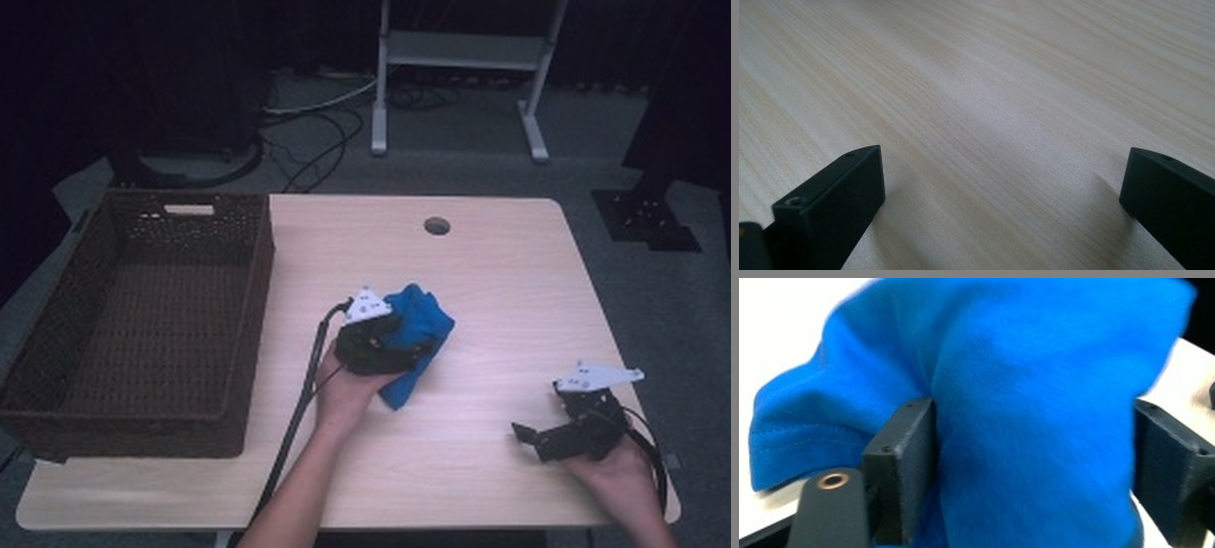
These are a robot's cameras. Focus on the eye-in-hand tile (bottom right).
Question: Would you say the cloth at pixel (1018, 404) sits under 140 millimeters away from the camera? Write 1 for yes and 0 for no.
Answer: 1

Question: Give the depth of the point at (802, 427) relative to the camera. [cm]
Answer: It's about 10.9 centimeters away.

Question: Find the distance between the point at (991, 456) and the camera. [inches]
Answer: That's 3.1 inches.

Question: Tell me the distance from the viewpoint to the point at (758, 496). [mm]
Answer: It's 121 millimeters away.

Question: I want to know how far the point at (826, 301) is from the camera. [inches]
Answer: Estimated at 8.9 inches.

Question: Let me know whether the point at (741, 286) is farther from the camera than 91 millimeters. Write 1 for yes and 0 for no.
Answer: 1

